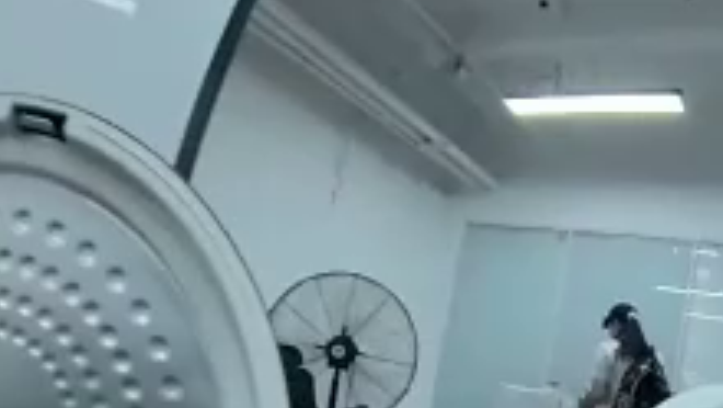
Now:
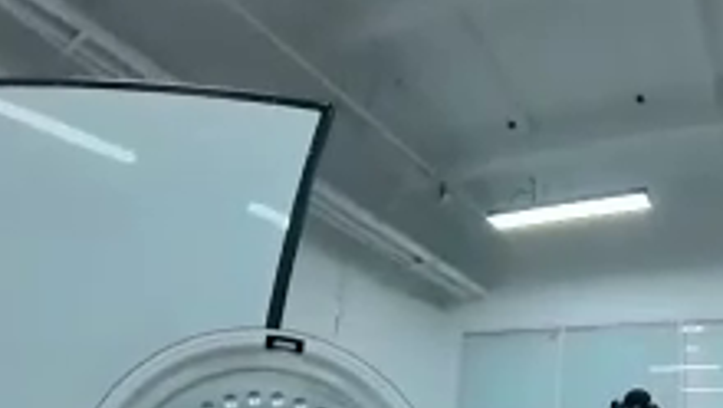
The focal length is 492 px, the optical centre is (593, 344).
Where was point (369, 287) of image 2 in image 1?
[371, 164]
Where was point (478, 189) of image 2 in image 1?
[498, 68]
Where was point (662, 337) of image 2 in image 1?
[673, 255]
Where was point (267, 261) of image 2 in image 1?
[188, 80]
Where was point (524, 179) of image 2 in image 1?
[549, 64]
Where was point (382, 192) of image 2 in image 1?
[394, 61]
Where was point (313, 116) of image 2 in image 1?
out of view
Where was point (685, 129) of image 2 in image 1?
out of view
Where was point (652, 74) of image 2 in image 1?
out of view
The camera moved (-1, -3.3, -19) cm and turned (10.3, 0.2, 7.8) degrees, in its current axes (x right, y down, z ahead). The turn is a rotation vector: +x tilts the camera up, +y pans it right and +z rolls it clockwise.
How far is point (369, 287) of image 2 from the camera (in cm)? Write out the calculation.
Same point in image 1: (371, 164)
Lens distortion: too large to triangulate
Depth by eye ≈ 402.5 cm
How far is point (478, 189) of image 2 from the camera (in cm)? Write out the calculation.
Same point in image 1: (498, 68)
Lens distortion: too large to triangulate
Depth by eye ≈ 449.1 cm
